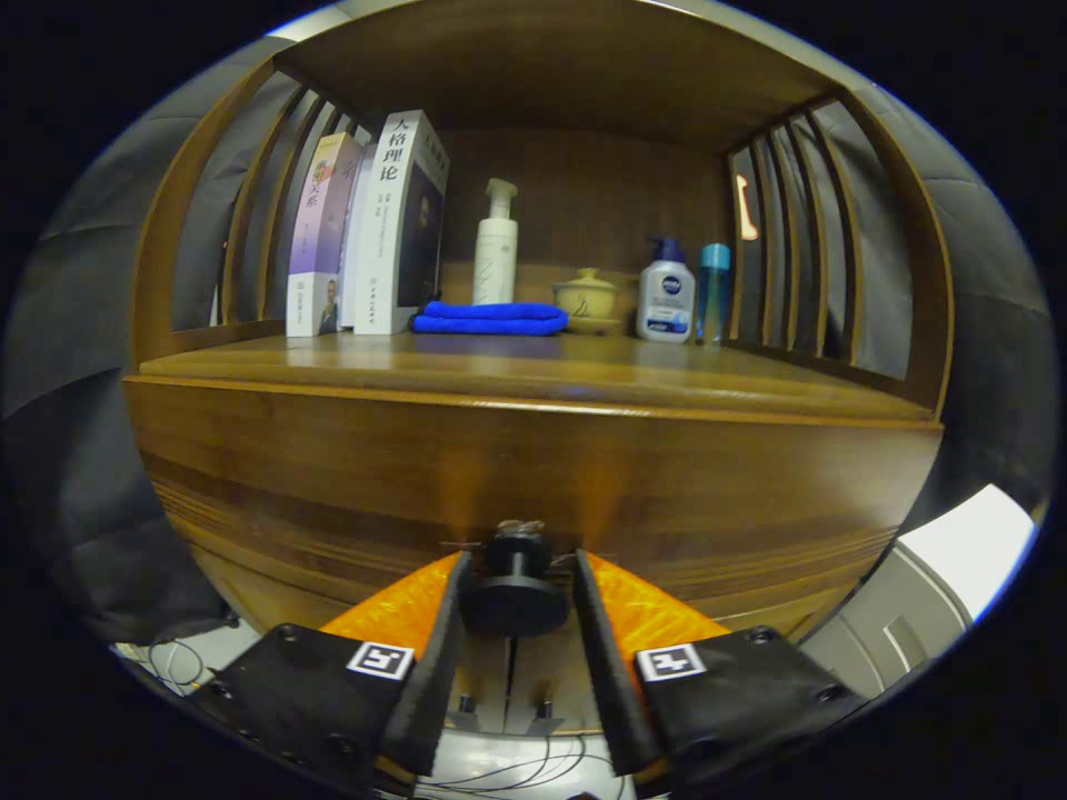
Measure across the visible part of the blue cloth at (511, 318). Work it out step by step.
True size ≈ 13.2 cm
Endpoints: (415, 317), (567, 320)
Apparent size = √((567 − 415)² + (320 − 317)²) = 152 px
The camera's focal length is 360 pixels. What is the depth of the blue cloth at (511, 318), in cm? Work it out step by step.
Depth = focal length × true size ÷ apparent size = 360 × 13.2 ÷ 152 = 31.3 cm
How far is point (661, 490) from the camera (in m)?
0.13
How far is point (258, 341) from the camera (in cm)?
22.7
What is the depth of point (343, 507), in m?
0.14
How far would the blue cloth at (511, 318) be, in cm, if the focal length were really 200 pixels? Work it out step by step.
Depth = focal length × true size ÷ apparent size = 200 × 13.2 ÷ 152 = 17.4 cm
